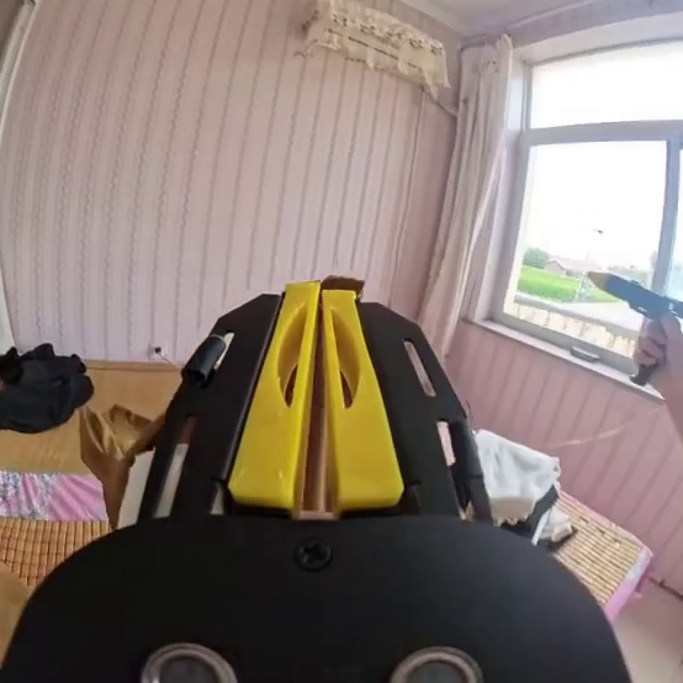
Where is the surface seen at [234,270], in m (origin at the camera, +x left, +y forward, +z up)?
(0.655, 2.037, 0.422)

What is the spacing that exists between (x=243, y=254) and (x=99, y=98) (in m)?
1.288

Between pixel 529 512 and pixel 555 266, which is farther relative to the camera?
pixel 555 266

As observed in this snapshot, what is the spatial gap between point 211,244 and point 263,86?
103.8cm

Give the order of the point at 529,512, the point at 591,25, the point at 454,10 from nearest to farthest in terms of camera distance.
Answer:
1. the point at 529,512
2. the point at 591,25
3. the point at 454,10

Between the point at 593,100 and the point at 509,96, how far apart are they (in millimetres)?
664

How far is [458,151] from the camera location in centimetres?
241.6

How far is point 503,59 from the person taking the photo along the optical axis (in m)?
1.967

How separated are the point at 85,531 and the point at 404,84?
121.64 inches

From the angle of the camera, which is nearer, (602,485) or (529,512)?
(529,512)

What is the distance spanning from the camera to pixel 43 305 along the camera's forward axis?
5.105 ft

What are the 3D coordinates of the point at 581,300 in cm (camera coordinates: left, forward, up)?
(-161.3, 201.8, 21.7)

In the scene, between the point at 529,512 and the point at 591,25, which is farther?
the point at 591,25

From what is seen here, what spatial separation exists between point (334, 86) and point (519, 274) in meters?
1.928

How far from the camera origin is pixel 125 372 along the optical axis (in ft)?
5.698

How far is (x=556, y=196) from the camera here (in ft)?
7.026

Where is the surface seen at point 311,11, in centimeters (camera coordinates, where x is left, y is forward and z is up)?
(18.3, 162.7, 216.9)

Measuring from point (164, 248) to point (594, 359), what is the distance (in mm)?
2654

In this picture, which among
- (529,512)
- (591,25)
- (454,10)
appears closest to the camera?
(529,512)

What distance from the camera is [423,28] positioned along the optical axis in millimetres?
2029

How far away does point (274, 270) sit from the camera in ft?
7.073

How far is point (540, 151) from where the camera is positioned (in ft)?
7.254

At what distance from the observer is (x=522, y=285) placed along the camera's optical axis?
2.434 meters
